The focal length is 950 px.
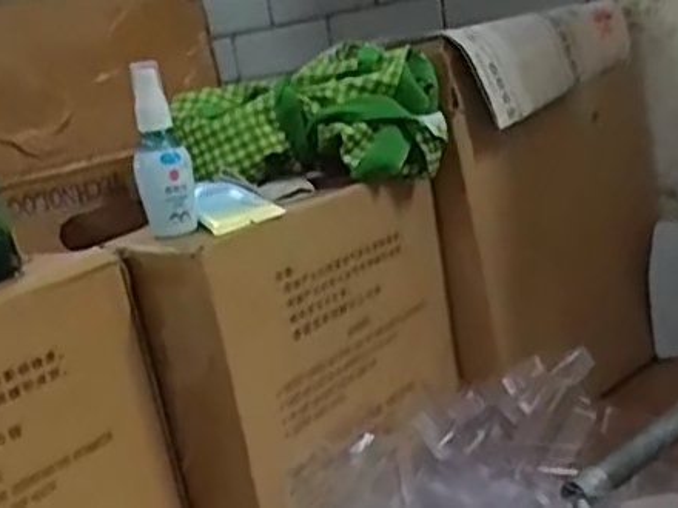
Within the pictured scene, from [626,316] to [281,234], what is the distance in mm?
479

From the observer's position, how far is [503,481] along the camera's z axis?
70.6 centimetres

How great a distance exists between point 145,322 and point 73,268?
0.214ft

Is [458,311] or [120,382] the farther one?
[458,311]

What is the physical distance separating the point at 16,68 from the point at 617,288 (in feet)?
2.041

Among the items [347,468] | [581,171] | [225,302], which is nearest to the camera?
[225,302]

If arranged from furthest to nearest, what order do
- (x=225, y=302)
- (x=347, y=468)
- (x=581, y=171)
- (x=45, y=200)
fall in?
1. (x=581, y=171)
2. (x=45, y=200)
3. (x=347, y=468)
4. (x=225, y=302)

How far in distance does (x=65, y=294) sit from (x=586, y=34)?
1.883 ft

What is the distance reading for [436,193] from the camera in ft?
2.679

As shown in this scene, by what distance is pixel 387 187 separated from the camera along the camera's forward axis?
784 millimetres

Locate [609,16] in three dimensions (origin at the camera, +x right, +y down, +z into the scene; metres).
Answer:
(0.275, -0.242, 0.959)

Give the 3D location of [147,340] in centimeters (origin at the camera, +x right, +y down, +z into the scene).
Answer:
(-13.2, 6.0, 66.0)

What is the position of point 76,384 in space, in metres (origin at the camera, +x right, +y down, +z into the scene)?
(-0.170, 0.084, 0.623)

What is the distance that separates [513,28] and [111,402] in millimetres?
488

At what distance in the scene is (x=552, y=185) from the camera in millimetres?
922

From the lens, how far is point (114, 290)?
643 millimetres

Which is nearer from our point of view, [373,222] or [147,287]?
[147,287]

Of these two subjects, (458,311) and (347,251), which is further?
(458,311)

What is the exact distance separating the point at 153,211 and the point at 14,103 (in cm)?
22.7

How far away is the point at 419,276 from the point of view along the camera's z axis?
81.6 cm

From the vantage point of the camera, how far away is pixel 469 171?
0.824 metres

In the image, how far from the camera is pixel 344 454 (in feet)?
2.361

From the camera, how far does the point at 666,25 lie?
3.385 ft
